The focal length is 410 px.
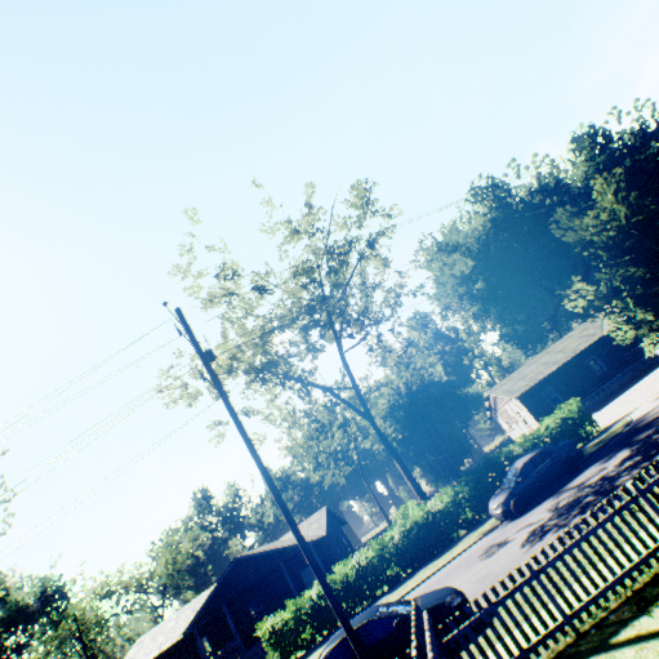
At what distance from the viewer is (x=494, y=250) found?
2511 inches

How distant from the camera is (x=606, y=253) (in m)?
10.4

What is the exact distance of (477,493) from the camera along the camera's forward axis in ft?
73.3

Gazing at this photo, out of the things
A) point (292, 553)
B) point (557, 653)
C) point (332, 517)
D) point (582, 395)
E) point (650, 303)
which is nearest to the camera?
point (557, 653)

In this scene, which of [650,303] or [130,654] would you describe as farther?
[130,654]

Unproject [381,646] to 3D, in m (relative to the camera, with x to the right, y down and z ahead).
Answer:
(1.26, 7.60, 9.76)

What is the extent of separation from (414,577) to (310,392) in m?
14.0

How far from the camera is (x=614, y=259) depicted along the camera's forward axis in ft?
34.5

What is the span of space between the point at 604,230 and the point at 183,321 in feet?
41.6

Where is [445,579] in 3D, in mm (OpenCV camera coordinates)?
(4590, 9820, 15870)

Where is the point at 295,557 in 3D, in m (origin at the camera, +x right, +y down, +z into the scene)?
(-2.74, 19.43, 35.08)

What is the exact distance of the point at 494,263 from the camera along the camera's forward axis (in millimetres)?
63096

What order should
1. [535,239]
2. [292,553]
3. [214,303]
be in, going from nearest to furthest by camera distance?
1. [214,303]
2. [292,553]
3. [535,239]

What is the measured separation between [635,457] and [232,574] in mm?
28283

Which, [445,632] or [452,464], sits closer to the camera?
[445,632]

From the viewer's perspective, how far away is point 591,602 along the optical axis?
695 centimetres

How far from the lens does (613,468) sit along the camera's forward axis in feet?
47.0

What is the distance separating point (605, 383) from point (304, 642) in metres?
31.3

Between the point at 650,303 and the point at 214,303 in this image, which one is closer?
the point at 650,303

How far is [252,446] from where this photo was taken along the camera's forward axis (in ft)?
38.1

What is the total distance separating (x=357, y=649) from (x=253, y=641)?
30.7 m

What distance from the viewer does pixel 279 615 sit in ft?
70.8

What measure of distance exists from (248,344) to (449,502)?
14568 millimetres
